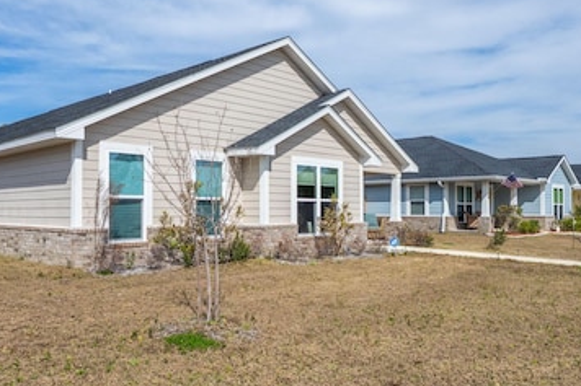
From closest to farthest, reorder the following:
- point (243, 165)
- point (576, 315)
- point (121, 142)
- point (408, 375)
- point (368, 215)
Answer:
point (408, 375) → point (576, 315) → point (121, 142) → point (243, 165) → point (368, 215)

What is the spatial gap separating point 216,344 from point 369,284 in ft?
17.3

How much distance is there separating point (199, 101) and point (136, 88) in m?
2.62

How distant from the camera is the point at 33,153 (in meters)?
13.3

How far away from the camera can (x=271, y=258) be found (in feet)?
46.7

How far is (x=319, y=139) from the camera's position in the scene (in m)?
15.5

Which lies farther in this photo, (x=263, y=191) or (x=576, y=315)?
(x=263, y=191)

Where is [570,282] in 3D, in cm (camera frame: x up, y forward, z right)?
(-179, 1151, 553)

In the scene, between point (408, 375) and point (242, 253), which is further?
point (242, 253)

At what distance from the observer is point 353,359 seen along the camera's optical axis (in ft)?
19.1

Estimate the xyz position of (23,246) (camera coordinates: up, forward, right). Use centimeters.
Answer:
(-135, 1355, -672)

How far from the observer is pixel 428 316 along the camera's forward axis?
7.98 metres

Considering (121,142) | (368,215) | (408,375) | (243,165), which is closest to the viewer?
(408,375)

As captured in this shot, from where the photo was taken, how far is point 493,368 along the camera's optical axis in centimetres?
562

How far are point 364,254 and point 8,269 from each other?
9.42 metres

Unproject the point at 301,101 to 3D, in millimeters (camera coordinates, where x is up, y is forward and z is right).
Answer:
(2799, 17165, 298)

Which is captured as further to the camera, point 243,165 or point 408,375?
point 243,165

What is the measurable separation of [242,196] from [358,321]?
7439mm

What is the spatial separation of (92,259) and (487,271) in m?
8.85

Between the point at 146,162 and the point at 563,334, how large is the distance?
9153 millimetres

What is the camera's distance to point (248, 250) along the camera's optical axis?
13889mm

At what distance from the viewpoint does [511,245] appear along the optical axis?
21408 millimetres

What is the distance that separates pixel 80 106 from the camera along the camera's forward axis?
16829 millimetres
